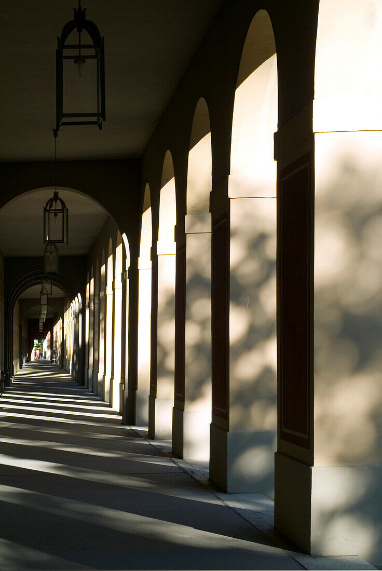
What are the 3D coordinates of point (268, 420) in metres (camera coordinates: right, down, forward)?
(0.76, 1.33, 7.22)

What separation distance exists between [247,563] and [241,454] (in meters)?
2.43

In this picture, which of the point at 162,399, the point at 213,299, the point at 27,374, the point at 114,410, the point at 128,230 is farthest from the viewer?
the point at 27,374

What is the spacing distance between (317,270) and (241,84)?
2.95m

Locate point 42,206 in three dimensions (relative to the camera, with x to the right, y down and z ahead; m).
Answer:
(-3.73, -1.99, 18.47)

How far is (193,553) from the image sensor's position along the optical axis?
16.1 feet

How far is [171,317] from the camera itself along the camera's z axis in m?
11.6

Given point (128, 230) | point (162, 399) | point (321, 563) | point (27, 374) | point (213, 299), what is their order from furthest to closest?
point (27, 374)
point (128, 230)
point (162, 399)
point (213, 299)
point (321, 563)

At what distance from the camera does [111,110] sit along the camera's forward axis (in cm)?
1130

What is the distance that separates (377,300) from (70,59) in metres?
2.92

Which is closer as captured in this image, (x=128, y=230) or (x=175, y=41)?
(x=175, y=41)

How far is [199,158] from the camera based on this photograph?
9562mm

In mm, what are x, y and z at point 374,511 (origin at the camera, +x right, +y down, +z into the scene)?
(1185, 1457, 4742)

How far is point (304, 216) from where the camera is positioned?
523 cm

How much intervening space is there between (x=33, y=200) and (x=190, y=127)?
9.26 meters

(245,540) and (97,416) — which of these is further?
(97,416)

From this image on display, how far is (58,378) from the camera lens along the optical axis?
125 feet

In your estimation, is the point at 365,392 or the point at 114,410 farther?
the point at 114,410

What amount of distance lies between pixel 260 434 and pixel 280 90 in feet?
10.8

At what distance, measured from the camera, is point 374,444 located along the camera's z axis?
4867mm

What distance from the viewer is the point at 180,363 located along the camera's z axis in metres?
9.94

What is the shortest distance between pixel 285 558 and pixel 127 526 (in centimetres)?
143

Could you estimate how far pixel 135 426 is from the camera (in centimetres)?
1348
